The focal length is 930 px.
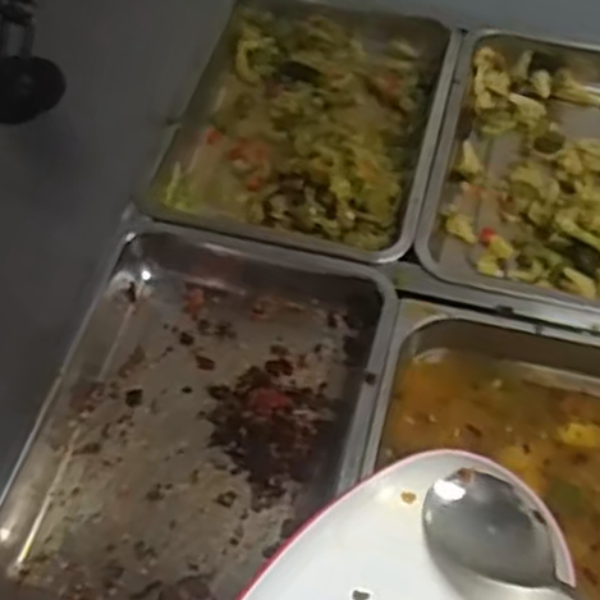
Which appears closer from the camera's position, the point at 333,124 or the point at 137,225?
the point at 137,225

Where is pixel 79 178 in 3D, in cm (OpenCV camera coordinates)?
(-22.8, -12.6, 95.9)

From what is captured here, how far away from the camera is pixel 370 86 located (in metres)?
0.991

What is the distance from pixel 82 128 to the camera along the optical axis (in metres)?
0.958

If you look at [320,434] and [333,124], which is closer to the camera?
[320,434]

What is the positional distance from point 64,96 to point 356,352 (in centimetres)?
40.9

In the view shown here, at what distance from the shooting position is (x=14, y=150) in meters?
0.948

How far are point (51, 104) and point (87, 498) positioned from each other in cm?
42.5

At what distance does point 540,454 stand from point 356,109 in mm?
411

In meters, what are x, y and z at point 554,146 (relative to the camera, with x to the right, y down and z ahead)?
(0.260, -0.157, 0.946)

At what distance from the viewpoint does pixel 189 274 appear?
0.856m

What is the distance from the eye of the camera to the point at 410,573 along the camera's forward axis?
58.2cm

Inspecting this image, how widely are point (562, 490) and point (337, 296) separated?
10.00 inches

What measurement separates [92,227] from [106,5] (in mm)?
249

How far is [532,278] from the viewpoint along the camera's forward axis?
2.798 feet

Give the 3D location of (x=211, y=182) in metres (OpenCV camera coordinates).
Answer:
(-0.088, -0.117, 0.919)

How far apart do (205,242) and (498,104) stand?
35.2cm

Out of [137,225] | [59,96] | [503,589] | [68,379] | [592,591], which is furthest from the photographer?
[59,96]

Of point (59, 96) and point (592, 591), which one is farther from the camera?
point (59, 96)

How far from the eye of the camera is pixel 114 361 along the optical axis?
0.810 m

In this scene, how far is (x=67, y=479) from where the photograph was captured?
746 mm

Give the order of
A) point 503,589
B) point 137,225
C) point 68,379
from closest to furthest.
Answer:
1. point 503,589
2. point 68,379
3. point 137,225

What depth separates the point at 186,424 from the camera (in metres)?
0.783
